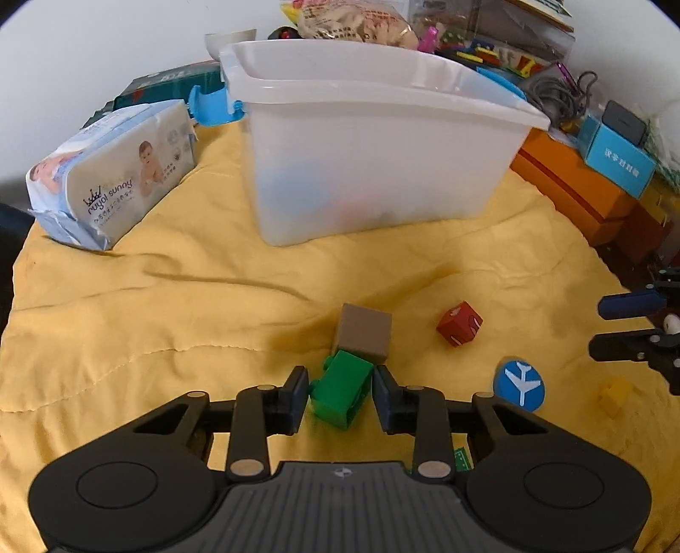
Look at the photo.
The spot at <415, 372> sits 0.191 m from the camera.
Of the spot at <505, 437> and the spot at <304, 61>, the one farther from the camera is the spot at <304, 61>.
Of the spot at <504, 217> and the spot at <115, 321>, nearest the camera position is the spot at <115, 321>.
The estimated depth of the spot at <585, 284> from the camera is 0.263 m.
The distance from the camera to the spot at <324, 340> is 0.192 m.
